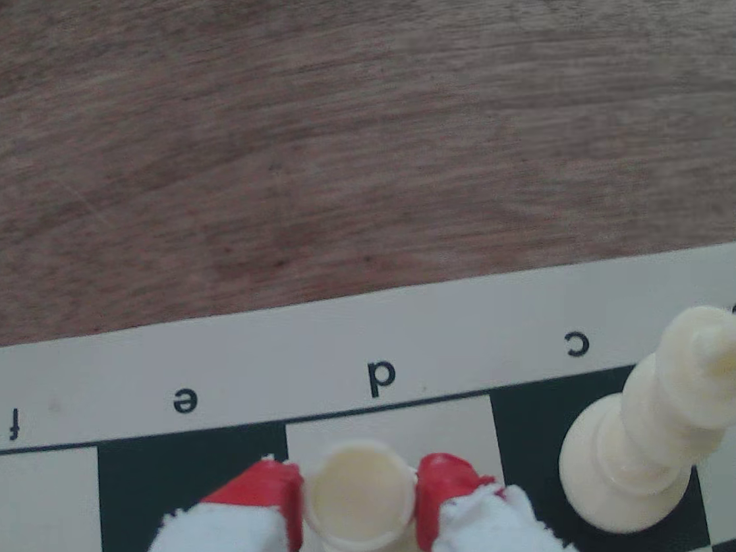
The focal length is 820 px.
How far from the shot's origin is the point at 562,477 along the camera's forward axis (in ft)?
0.446

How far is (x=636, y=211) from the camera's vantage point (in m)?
0.164

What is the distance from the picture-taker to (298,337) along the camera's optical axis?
0.155 metres

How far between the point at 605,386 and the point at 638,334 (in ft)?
0.043

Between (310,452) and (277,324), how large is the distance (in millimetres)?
26

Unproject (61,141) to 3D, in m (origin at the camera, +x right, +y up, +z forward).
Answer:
(-0.074, 0.034, 0.183)

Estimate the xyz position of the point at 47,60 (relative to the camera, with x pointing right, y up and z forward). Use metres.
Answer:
(-0.086, 0.060, 0.197)

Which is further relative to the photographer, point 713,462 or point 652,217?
point 652,217

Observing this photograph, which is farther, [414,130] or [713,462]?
[414,130]

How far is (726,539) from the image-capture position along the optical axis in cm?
13.1

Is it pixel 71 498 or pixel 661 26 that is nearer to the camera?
pixel 71 498

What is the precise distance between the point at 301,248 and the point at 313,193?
1.3 cm

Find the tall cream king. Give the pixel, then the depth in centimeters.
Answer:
[664,425], 10.0 centimeters

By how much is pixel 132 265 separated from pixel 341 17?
0.081 meters

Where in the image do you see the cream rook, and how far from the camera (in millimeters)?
(358, 495), 116 millimeters

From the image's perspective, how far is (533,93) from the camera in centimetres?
17.9

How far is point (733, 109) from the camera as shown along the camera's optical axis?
0.575 feet

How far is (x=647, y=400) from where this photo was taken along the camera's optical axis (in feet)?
0.336

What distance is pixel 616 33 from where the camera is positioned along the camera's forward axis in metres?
0.187
